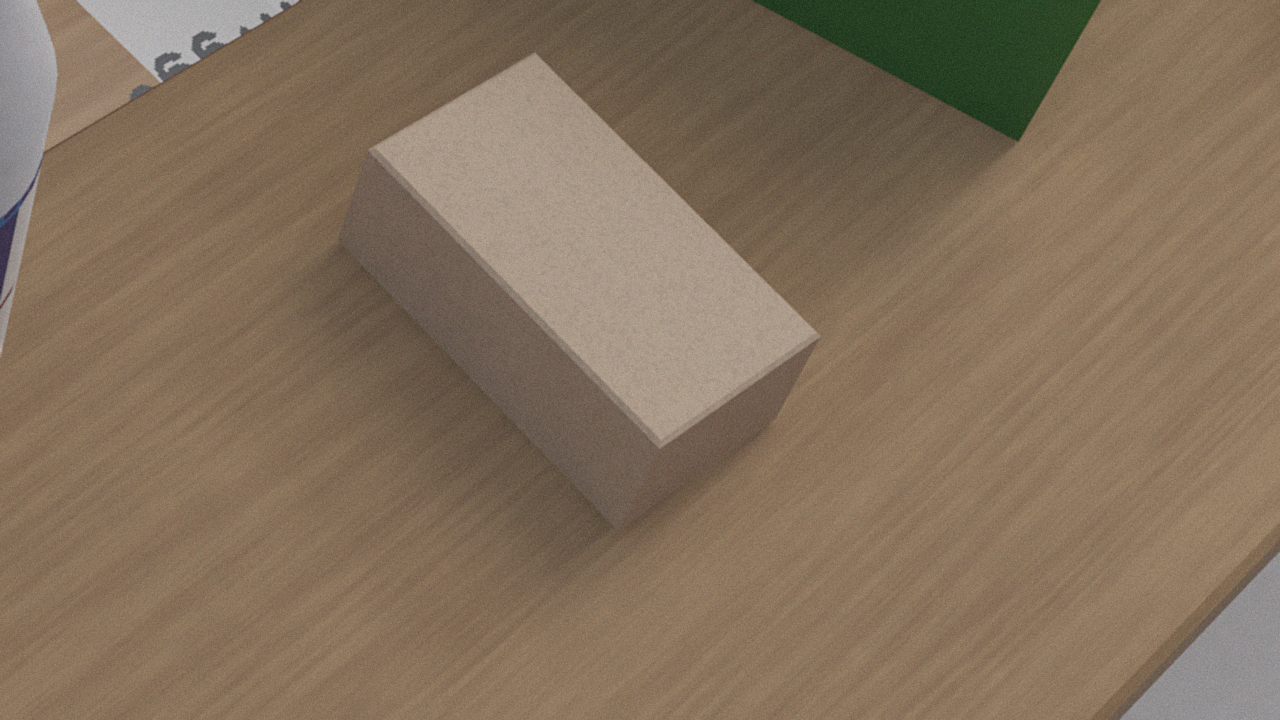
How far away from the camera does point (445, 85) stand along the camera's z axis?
0.58m

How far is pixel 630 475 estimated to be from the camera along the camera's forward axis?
52.9 centimetres

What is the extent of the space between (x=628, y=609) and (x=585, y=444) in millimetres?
27

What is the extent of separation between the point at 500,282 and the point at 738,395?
0.04m

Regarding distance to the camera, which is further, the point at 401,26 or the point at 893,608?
the point at 401,26

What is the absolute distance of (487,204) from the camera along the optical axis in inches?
21.14

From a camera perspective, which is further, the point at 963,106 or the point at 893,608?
the point at 963,106

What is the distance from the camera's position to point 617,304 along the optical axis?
1.748 feet

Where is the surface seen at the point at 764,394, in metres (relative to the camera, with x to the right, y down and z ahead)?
(0.020, 0.006, 0.543)

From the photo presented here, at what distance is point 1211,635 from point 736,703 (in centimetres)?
91.6

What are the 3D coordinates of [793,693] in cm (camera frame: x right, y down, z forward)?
(2.4, 5.3, 53.1)

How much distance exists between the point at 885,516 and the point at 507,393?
0.219 feet

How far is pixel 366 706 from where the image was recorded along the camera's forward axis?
509mm

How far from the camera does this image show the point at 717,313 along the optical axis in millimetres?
537

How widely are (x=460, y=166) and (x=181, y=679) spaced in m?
0.10

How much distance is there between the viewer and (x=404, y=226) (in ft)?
1.77

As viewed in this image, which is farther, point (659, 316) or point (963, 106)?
point (963, 106)

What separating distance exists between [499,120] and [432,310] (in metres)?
0.03

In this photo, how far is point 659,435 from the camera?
1.707 ft

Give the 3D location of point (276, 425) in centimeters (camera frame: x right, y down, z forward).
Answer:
(-5.8, 1.0, 53.4)

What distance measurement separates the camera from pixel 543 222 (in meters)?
0.54
